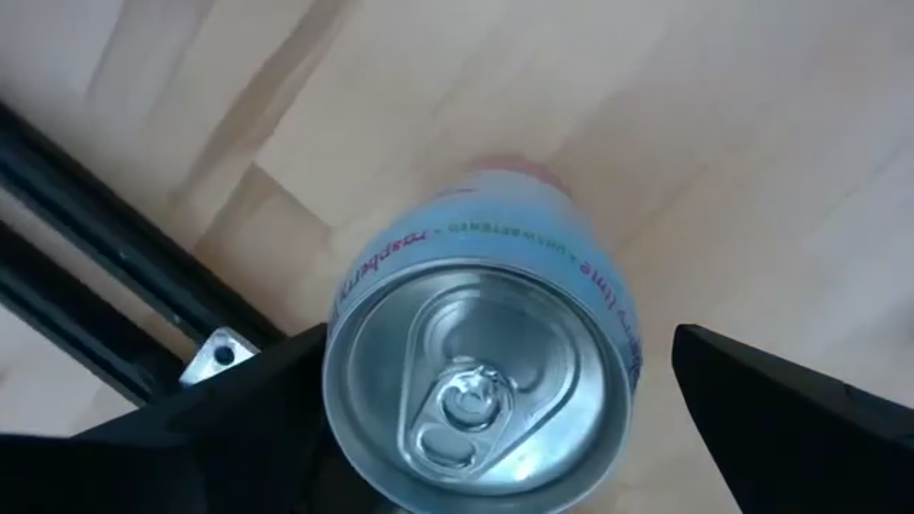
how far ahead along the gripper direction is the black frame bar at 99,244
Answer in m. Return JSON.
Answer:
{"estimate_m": 0.092}
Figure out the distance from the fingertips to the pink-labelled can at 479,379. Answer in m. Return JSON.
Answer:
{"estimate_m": 0.028}
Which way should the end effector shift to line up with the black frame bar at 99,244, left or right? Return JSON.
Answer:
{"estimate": "left"}
